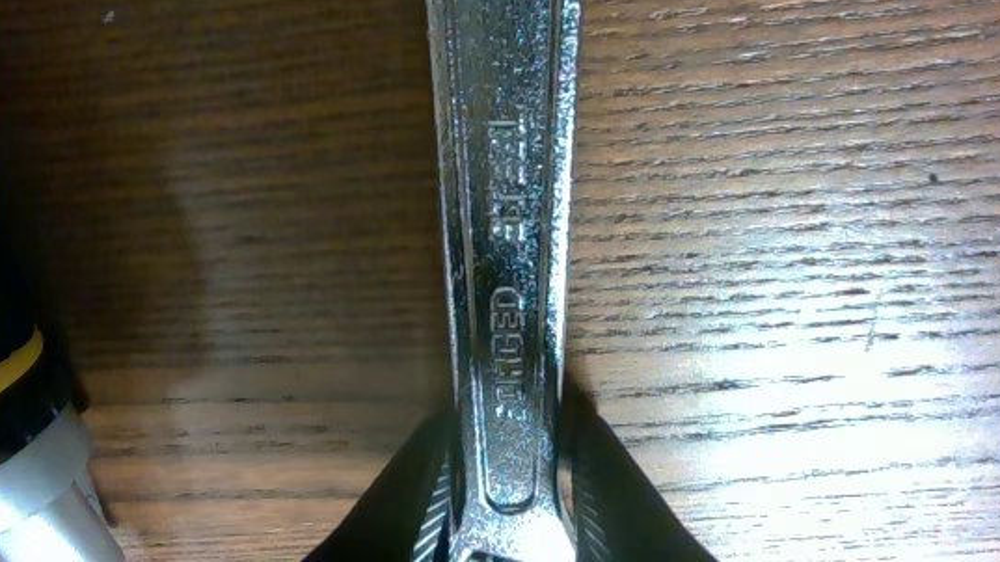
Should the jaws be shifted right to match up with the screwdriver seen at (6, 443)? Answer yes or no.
No
